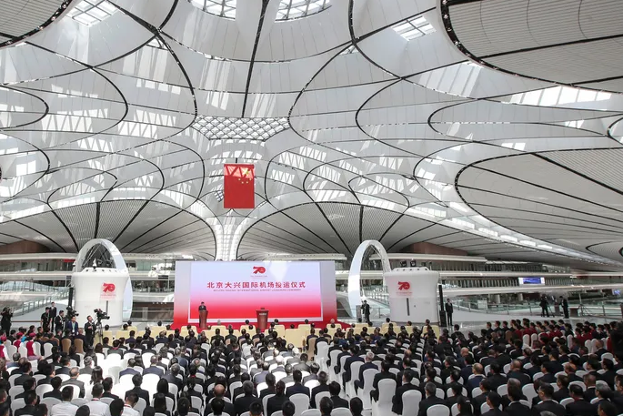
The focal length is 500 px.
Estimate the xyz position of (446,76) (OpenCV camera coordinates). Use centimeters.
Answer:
(447, -442, 1697)

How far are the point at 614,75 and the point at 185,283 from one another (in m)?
26.0

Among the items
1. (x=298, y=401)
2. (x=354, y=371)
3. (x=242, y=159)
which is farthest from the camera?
(x=242, y=159)

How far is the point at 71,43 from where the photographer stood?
44.5ft

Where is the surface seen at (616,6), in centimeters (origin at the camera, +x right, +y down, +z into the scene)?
(505, -338, 865)

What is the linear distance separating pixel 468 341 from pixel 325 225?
125 ft

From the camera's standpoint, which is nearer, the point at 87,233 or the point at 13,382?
the point at 13,382

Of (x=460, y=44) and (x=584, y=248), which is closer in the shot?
(x=460, y=44)

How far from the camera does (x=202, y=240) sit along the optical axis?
211 ft

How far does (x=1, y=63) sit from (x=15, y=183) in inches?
760

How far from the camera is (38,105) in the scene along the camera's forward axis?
17.5 metres

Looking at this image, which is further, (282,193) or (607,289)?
(607,289)

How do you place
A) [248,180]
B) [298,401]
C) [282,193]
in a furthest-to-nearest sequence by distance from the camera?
1. [282,193]
2. [248,180]
3. [298,401]

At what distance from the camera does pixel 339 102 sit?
67.5ft

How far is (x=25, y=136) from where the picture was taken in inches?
857

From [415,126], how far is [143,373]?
664 inches

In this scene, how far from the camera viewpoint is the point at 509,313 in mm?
47207

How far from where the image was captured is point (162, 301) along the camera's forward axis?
175 feet

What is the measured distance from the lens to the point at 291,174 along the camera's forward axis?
3973cm

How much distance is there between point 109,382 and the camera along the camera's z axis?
9.41 m

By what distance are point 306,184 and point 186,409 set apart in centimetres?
3384

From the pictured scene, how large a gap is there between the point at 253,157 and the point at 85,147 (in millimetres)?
13331

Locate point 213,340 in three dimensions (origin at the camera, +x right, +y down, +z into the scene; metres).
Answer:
(-3.62, 4.80, 18.29)
